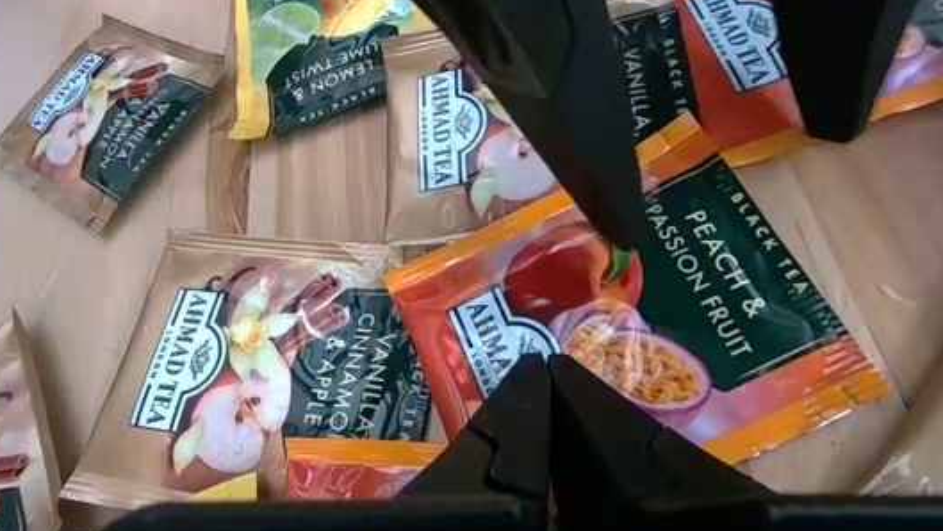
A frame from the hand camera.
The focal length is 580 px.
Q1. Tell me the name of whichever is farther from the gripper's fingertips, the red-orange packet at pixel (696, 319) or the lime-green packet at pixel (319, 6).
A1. the lime-green packet

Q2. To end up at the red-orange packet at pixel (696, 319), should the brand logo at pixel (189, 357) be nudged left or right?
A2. right

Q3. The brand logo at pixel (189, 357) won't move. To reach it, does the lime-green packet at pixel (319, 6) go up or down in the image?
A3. down

